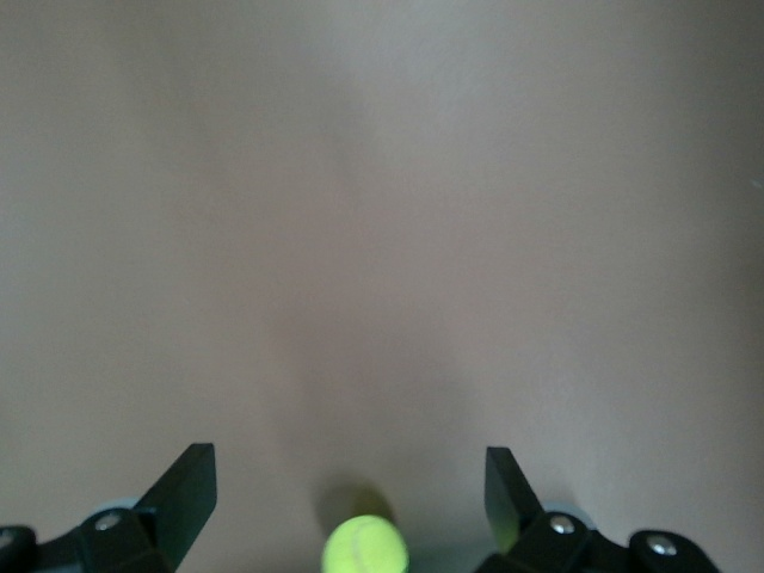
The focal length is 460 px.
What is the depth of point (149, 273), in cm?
39.7
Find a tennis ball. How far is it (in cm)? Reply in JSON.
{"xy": [364, 549], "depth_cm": 36.2}
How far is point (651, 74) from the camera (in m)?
0.333
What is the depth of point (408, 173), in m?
0.362
